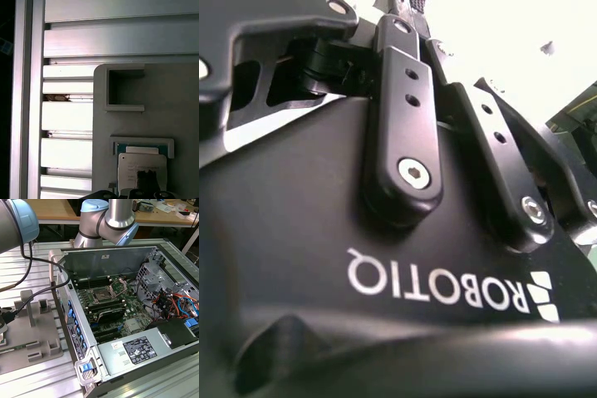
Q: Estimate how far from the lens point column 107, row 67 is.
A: 15.8 cm
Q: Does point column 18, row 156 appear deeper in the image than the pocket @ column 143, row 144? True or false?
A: True
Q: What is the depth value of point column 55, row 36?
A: 21.1 cm
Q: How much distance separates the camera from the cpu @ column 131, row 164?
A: 16.9 cm
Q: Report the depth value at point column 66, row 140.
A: 20.0 cm
